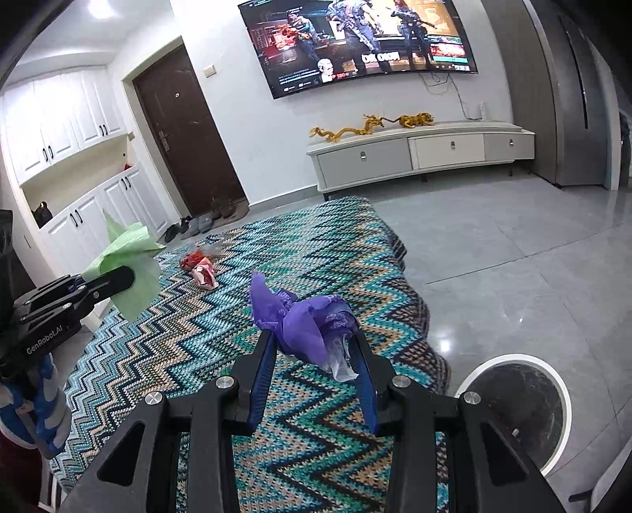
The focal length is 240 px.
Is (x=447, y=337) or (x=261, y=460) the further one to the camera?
(x=447, y=337)

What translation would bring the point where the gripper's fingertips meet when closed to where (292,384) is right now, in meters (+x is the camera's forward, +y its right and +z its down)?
(0.054, -0.017, 0.053)

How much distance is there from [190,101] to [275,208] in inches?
58.59

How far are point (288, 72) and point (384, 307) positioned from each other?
1622mm

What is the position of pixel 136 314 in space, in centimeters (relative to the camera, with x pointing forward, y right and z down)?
(15.5, -14.1, 3.2)

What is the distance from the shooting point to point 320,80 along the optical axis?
1.178m

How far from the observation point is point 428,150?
1281 millimetres

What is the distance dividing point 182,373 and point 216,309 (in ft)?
0.323

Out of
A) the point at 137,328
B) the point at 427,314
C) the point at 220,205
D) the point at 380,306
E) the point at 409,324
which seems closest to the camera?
the point at 409,324

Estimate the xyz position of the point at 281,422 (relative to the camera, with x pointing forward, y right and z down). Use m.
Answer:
(0.158, -0.023, 0.111)

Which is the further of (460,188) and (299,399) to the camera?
(460,188)

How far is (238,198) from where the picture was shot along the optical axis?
2.338m

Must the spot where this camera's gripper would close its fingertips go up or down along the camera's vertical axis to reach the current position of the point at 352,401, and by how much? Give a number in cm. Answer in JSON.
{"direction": "down", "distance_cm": 5.5}

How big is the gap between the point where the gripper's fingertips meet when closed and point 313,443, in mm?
81

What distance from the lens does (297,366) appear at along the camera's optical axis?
0.196 metres

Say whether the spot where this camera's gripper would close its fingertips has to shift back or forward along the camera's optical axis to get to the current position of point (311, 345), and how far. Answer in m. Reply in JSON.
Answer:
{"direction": "back", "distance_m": 0.023}

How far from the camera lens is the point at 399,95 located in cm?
125.5

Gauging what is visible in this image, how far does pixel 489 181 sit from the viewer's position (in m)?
1.302

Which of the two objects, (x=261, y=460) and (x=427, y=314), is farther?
(x=427, y=314)

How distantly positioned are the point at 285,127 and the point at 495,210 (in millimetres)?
1437

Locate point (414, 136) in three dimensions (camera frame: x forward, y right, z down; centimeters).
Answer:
(123.2, 63.3, -85.6)

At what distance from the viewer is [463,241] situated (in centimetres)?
94.7

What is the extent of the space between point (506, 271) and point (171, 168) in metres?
2.910

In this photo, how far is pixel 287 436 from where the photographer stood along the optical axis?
0.147m

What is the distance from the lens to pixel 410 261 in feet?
3.150

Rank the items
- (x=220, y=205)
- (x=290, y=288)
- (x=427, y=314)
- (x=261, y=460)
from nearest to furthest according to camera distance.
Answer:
(x=261, y=460) < (x=427, y=314) < (x=290, y=288) < (x=220, y=205)

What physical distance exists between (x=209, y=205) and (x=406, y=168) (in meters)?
2.006
